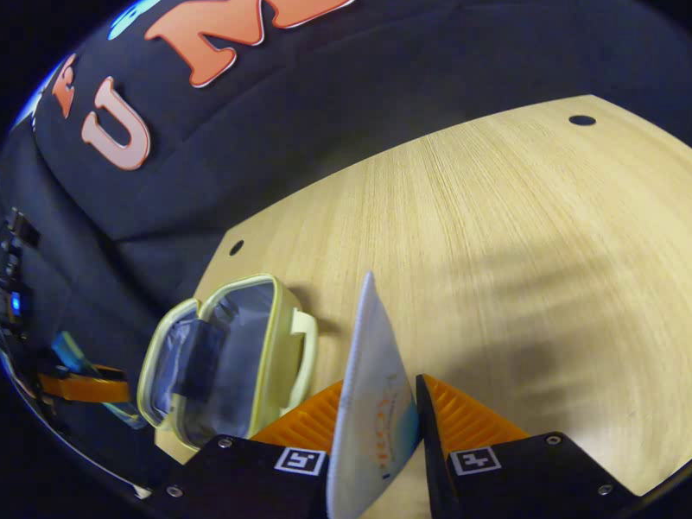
In camera coordinates, pixel column 466, row 351 has a depth of twenty-three centimetres.
Looking at the white tube at column 370, row 409 and the suitcase at column 226, row 363, what sits nearer the lens is the white tube.
The distance from the camera to pixel column 582, row 128 is thirty centimetres.
The estimated distance from the white tube at column 370, row 409 to the suitcase at column 226, row 363 is thirty-seven centimetres.
Measured from the camera, pixel column 441, row 332 is twenty-six centimetres away.
Between pixel column 367, row 469 and pixel column 339, row 85, the lens is nearest to pixel column 367, row 469.
Pixel column 441, row 332 and pixel column 550, row 273 sit about thirteen centimetres from each other.
Between pixel column 282, row 272 and pixel column 550, row 273, the more distant from the lens is pixel column 282, row 272.
